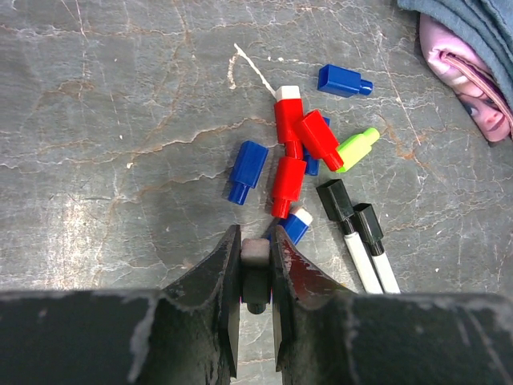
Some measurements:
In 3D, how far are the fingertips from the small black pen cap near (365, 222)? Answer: 7.6 cm
